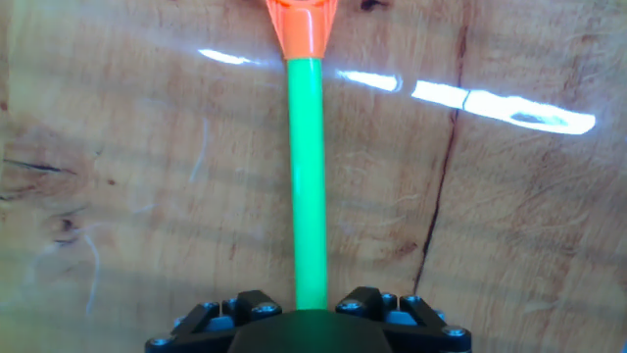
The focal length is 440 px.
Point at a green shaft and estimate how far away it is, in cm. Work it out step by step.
Position in the image: (308, 197)
Edge pixels: (292, 184), (325, 183)
Span in pixels = √((325 - 292)² + (184 - 183)²) = 33 px
Real span ≈ 1.5 cm
Depth = focal length × real span / span in pixels = 440 × 1.5 / 33 = 20.0 cm
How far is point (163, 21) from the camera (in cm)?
25.5
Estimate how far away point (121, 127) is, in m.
0.267
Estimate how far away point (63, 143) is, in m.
0.267
